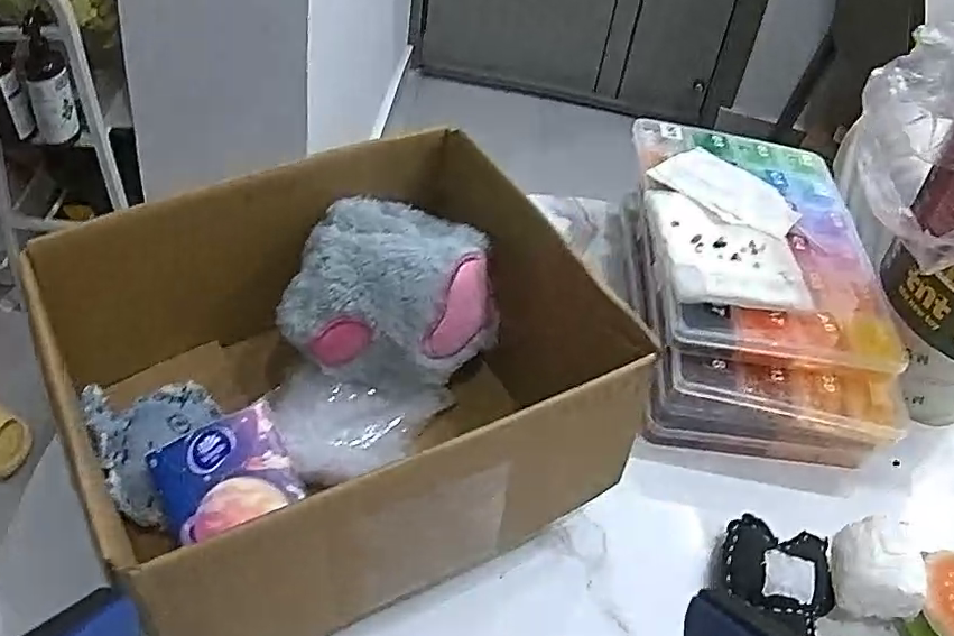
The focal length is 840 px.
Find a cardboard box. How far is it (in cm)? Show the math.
Position in the image: (157, 293)
Edge pixels: (253, 175), (436, 581)
Size in the image = √((436 − 253)² + (581 − 175)²) = 445 px
Physical size ≈ 18.1 cm
Depth = focal length × physical size / size in the image = 840 × 18.1 / 445 = 34.2 cm
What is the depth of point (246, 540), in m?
0.24
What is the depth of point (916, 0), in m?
1.15
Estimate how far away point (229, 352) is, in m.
0.40
